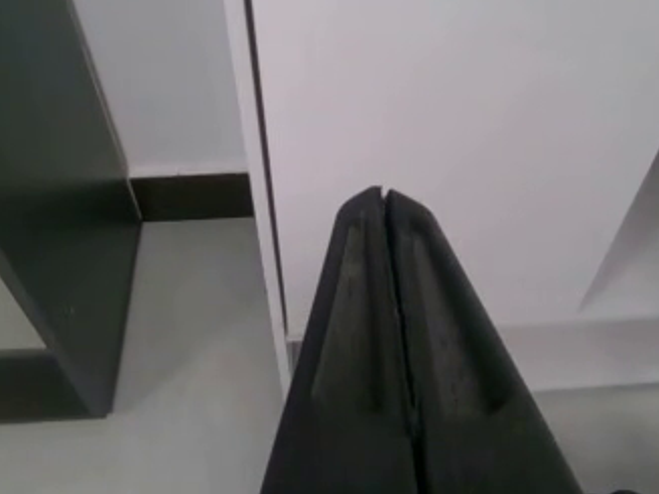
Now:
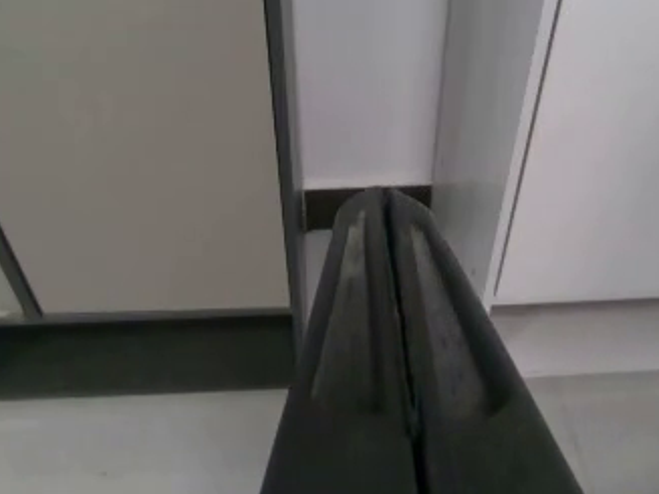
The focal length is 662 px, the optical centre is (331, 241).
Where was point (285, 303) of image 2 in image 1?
[35, 343]
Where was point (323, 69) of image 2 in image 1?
[120, 46]
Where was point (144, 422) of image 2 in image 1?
out of view
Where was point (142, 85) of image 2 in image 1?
out of view
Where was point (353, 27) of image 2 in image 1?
out of view
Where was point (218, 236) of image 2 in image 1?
out of view
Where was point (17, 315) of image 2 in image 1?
out of view
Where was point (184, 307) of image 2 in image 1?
out of view
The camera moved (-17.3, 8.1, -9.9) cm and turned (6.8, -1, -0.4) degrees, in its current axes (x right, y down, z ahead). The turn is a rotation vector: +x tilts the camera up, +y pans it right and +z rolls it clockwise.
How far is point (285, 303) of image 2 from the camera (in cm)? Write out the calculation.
Same point in image 1: (35, 343)
Lens distortion: small
Without the rotation = (35, 343) rotated by (-6.8, 1, 0.4) degrees = (40, 422)
Parallax in x = 40 − 285 = -245 px
Pixels from centre = 40 − 331 = -291 px
Depth = (focal length × move right − pixels from centre × move ahead) / parallax = (662 × (-17.3) − (-291) × (-9.9)) / (-245) = (-11452.6 − 2880.9) / (-245) = -14333.5 / (-245) = 58.5 cm
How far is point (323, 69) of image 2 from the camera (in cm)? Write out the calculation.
Same point in image 1: (120, 46)
Lens distortion: small
Without the rotation = (120, 46) rotated by (-6.8, 1, 0.4) degrees = (139, 128)
Parallax in x = 139 − 323 = -184 px
Pixels from centre = 139 − 331 = -192 px
Depth = (focal length × move right − pixels from centre × move ahead) / parallax = (662 × (-17.3) − (-192) × (-9.9)) / (-184) = (-11452.6 − 1900.8) / (-184) = -13353.4 / (-184) = 72.6 cm
